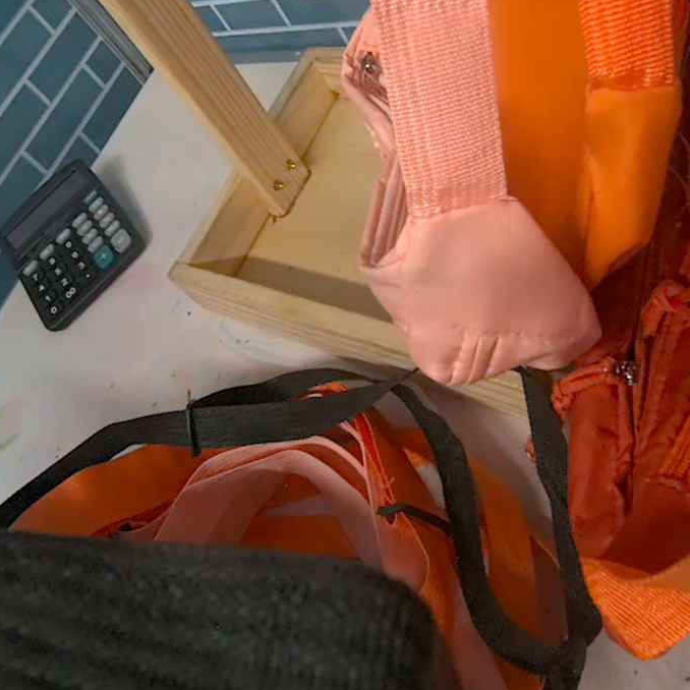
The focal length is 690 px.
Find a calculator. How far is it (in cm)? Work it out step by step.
Location: (71, 240)
Opposite edges: (21, 283), (115, 202)
Apparent span = sqrt((115 - 21)**2 + (283 - 202)**2) = 124 px
Physical span ~ 11.7 cm
Distance = focal length * physical span / apparent span = 690 * 11.7 / 124 = 65.1 cm
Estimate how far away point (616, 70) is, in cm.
20.3
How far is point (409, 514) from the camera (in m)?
0.345
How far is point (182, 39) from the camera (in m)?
0.479
